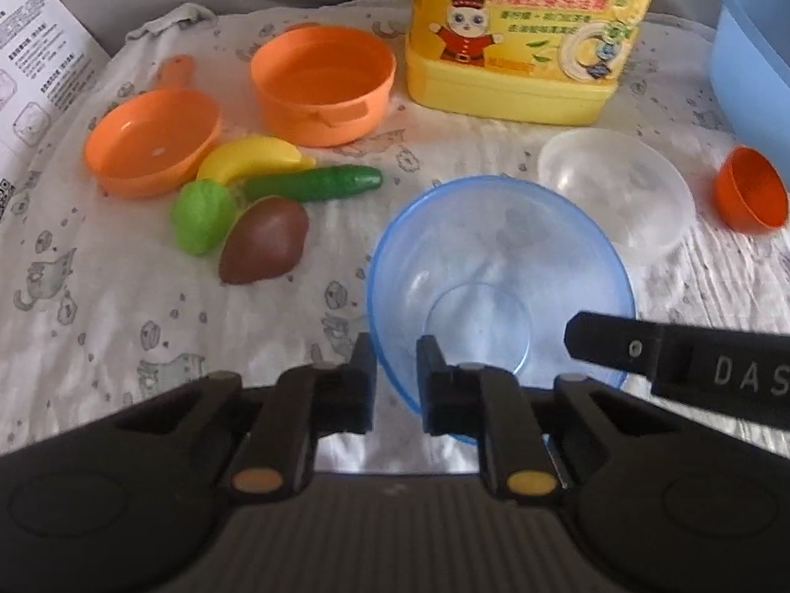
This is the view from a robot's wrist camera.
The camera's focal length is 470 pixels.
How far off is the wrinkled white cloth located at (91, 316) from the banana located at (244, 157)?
It comes to 0.12 m.

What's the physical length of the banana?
My estimate is 0.06 m.

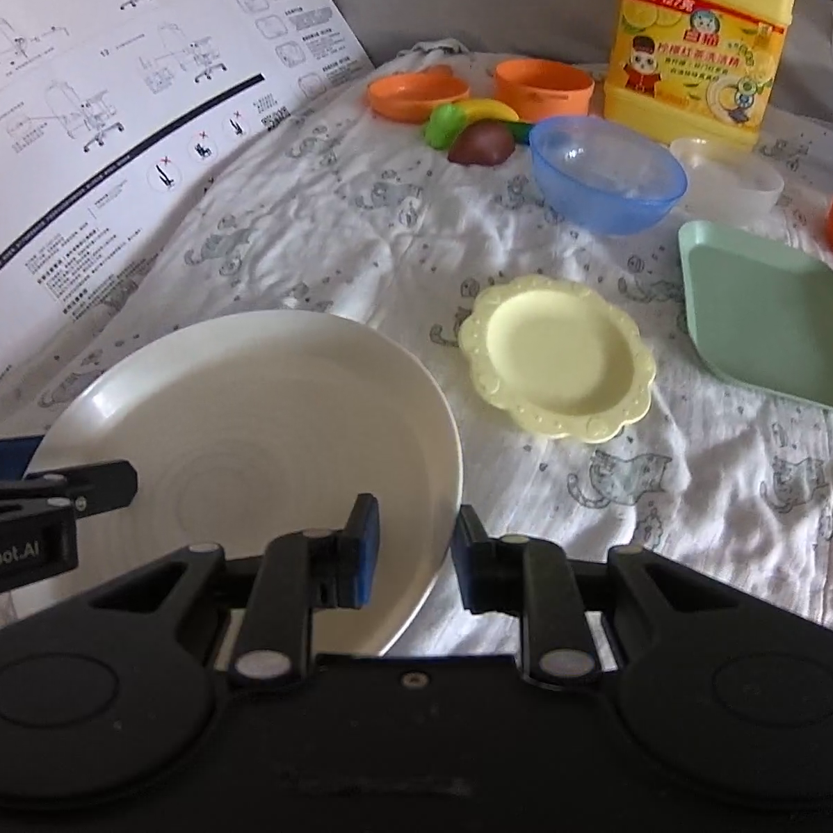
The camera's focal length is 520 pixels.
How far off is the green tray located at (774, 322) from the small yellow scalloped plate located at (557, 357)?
It comes to 0.15 m.

